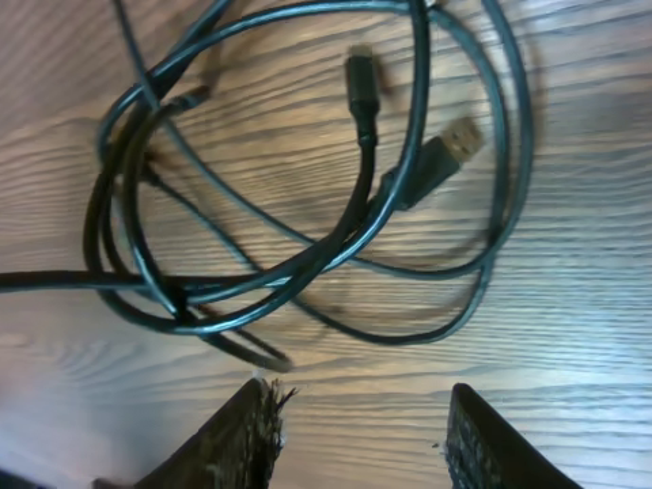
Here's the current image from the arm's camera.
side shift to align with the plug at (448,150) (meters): right by 0.03
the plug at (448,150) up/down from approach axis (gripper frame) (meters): up by 0.03
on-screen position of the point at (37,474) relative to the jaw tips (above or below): below
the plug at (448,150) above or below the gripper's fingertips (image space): above
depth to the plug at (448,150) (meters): 0.16
